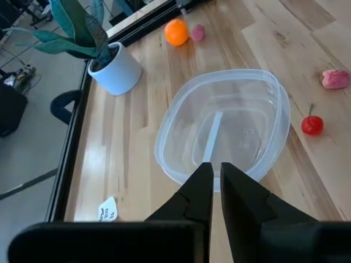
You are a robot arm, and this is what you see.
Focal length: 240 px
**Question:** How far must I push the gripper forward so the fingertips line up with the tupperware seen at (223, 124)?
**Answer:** 23.5 centimetres

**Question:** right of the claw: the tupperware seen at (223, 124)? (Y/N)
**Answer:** Y

